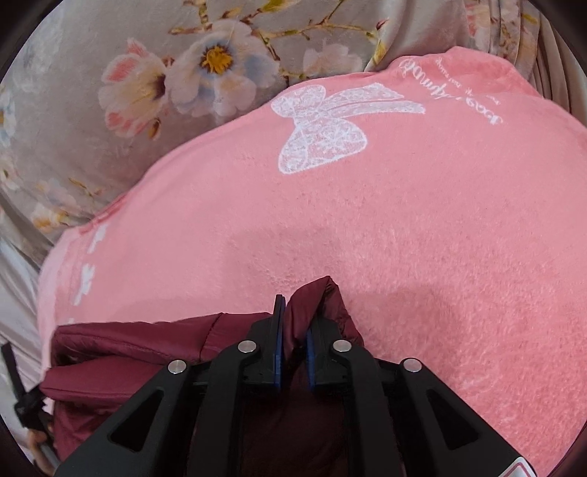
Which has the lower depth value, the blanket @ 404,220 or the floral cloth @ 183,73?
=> The blanket, by the look of it.
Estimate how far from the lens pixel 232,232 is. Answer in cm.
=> Approximately 21.1 cm.
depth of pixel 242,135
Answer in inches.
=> Roughly 13.6 in from the viewpoint.
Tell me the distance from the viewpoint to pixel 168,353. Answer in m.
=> The camera is 0.114 m from pixel 168,353.
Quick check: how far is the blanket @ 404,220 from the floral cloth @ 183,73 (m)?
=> They're about 0.451 m apart.
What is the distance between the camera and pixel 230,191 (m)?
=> 0.259 m or so.
